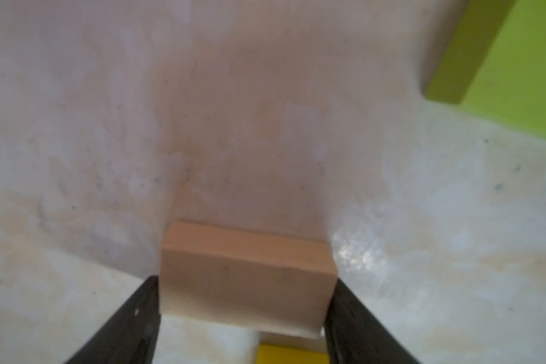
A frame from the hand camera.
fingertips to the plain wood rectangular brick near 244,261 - 2.5 centimeters
